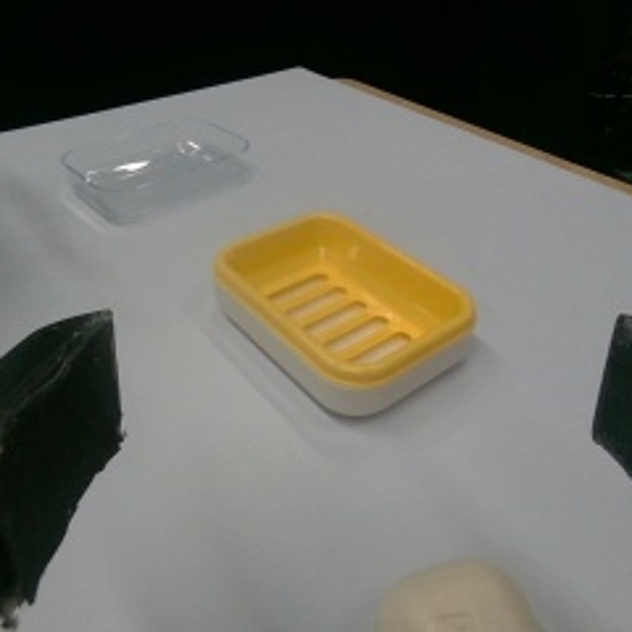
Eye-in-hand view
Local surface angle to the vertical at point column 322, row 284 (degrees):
84
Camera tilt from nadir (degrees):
51
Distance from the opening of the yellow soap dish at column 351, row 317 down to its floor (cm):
3
